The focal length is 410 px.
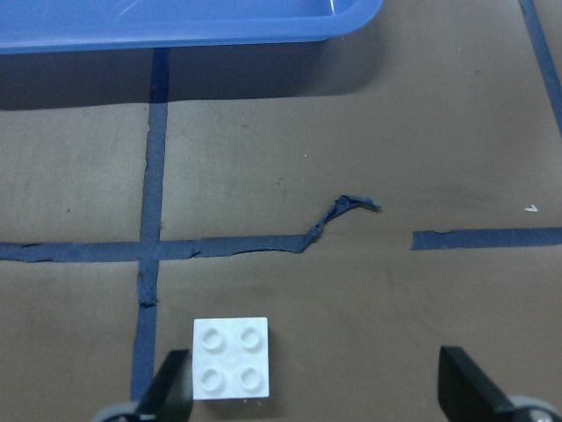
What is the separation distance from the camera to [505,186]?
0.226 metres

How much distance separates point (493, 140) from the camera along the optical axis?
236 mm

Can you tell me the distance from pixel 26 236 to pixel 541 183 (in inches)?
10.87

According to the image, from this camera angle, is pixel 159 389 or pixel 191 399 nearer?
pixel 159 389

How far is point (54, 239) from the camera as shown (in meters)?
0.206

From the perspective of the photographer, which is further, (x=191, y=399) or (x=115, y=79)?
(x=115, y=79)

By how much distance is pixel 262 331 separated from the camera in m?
0.180

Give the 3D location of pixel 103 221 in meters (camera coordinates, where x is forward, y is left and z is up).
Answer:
(0.210, 0.092, -0.005)

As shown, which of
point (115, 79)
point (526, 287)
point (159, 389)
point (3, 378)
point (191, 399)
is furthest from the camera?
point (115, 79)

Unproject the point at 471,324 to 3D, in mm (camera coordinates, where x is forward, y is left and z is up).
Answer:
(200, -92, -56)

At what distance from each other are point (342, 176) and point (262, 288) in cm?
7.5

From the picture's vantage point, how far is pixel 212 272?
0.668 ft

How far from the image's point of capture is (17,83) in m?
0.234

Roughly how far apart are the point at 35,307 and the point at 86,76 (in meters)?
0.132

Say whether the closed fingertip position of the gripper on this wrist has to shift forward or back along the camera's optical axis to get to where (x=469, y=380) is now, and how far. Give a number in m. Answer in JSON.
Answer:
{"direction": "back", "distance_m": 0.039}

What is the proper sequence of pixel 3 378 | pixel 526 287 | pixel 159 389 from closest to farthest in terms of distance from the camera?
pixel 159 389 → pixel 3 378 → pixel 526 287

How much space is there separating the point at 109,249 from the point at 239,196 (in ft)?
0.231

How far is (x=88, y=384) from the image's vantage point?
184 mm

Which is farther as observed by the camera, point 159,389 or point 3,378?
point 3,378

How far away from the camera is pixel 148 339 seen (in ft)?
0.630

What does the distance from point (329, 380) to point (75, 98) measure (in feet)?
0.672

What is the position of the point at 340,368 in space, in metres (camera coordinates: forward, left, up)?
(0.191, -0.027, -0.074)

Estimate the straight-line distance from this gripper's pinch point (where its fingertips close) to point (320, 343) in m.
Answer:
0.035

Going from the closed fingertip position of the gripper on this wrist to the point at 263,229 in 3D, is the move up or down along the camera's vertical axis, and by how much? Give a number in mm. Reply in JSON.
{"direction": "up", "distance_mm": 48}

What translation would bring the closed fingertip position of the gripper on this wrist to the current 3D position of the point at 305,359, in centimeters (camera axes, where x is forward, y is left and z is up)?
(3.2, 0.1, -1.2)

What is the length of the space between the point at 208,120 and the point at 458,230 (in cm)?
15.0

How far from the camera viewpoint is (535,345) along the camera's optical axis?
0.649 feet
